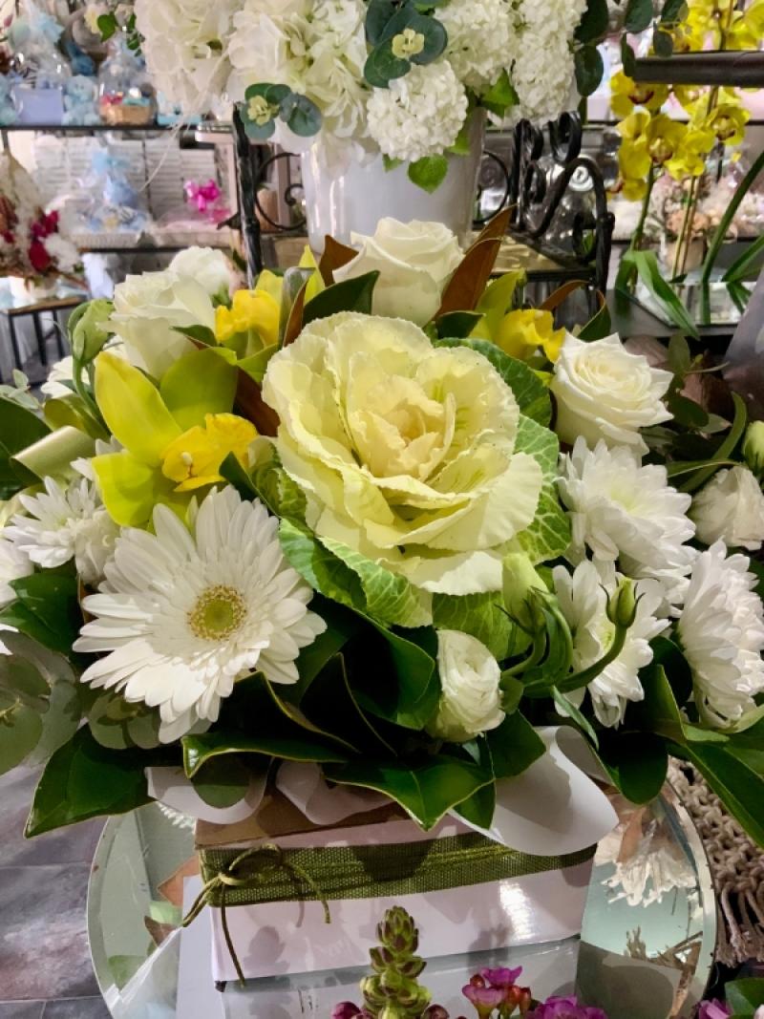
Checking: how far is the white gift box from my camera right now? Answer: 26.5in
The green mesh ribbon located at <361, 872> is how far from the white ceramic vase located at <387, 195>? Answer: 20.4in
How far from the yellow cymbidium orchid located at <166, 431> is the ribbon bow located at <249, 879>? Answer: 8.6in
Which one is closer to the lens, the white ceramic vase or the ribbon bow located at <249, 879>, in this image? Answer: the ribbon bow
Work out how far the yellow cymbidium orchid located at <166, 431> is from the camera's viewpoint. Answer: 23.8in
What's the distance to the green mesh ribbon from the camera position? Answer: 25.9in
